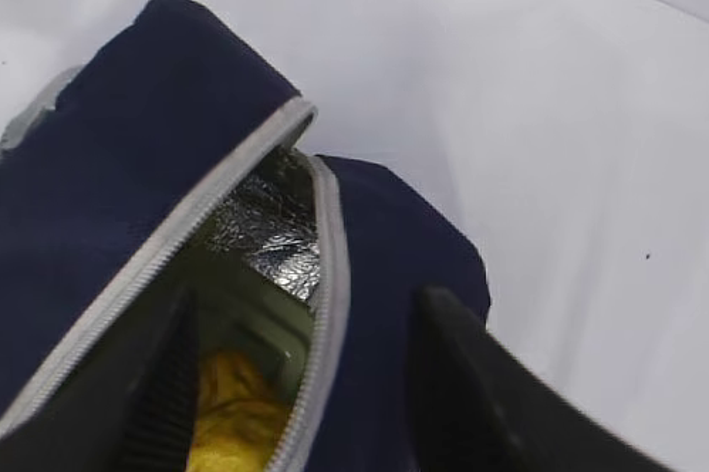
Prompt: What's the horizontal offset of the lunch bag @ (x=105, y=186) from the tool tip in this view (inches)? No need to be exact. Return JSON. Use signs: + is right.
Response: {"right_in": -2}

